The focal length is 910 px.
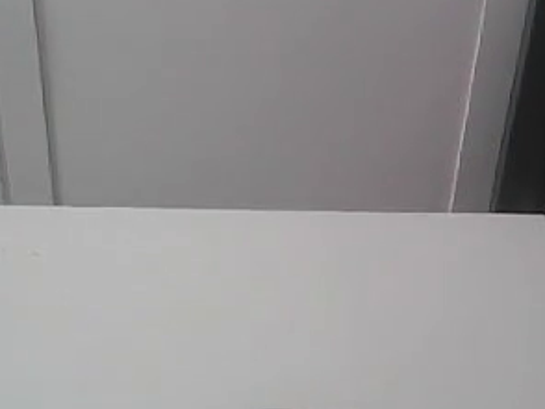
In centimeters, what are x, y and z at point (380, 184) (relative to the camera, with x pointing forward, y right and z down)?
(113.2, 13.5, -2.5)

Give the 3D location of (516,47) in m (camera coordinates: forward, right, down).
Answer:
(1.041, 0.278, -0.179)

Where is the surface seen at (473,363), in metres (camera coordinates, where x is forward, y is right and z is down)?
(0.578, 0.129, 0.102)

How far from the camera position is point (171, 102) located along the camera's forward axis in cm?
110.2

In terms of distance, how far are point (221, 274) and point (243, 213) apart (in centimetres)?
8.5

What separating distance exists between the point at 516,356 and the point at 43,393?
297 millimetres

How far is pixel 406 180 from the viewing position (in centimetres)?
112.8

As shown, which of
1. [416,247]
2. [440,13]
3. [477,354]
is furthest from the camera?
[440,13]

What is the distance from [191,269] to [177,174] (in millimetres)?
496

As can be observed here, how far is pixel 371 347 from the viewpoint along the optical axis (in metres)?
0.591

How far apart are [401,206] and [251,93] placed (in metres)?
0.238

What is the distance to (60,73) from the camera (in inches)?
43.17

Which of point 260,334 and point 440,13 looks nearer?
point 260,334

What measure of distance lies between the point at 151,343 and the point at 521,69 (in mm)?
601

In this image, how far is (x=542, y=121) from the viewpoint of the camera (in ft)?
3.375

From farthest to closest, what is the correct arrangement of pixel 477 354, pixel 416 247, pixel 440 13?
pixel 440 13 → pixel 416 247 → pixel 477 354

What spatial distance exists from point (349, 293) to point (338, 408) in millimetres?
540

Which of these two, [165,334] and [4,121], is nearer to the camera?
[165,334]

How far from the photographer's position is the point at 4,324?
60.5 centimetres

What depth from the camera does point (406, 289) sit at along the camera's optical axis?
64.5cm

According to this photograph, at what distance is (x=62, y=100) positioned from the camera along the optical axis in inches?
43.71

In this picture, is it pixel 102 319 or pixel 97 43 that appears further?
pixel 97 43

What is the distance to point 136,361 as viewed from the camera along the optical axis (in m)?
0.575
